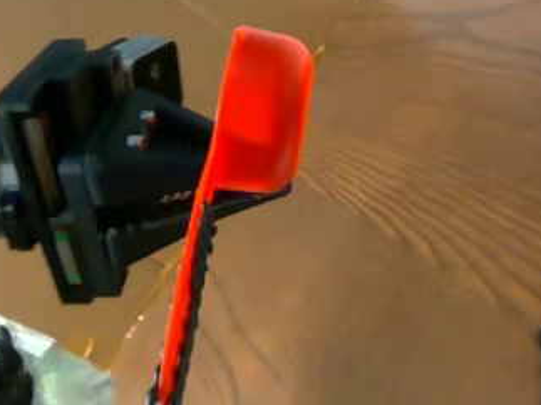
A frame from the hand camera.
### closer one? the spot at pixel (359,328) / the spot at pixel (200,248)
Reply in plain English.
The spot at pixel (200,248) is nearer the lens.

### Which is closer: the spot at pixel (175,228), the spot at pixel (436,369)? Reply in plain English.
The spot at pixel (175,228), it seems.

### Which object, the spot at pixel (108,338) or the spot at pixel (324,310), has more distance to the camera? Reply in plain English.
My answer is the spot at pixel (108,338).

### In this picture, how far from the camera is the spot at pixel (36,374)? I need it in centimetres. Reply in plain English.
I'd estimate 94.3 centimetres.

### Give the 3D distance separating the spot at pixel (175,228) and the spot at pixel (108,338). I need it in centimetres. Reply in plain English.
They're about 81.0 centimetres apart.

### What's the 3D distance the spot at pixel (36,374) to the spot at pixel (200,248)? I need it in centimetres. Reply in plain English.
That's roughly 92.1 centimetres.

